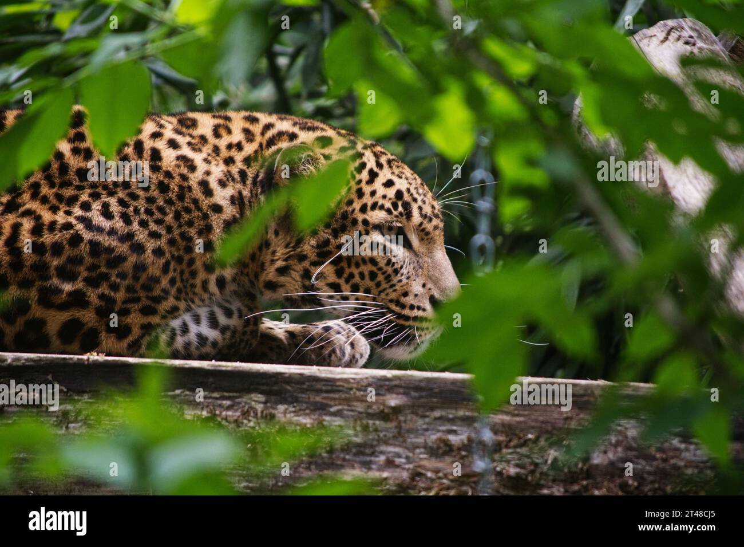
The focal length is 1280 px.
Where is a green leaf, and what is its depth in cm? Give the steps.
Pixel: (116, 103)
Opposite edges: (101, 153), (129, 61)
Apparent span = sqrt((129 - 101)**2 + (153 - 61)**2) = 96 px
Real span ~ 7.0 cm
Distance from the camera = focal length * real span / apparent span = 1280 * 7.0 / 96 = 93.3 cm
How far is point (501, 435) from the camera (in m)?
1.324
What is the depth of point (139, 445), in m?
0.857
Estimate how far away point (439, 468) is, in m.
1.318
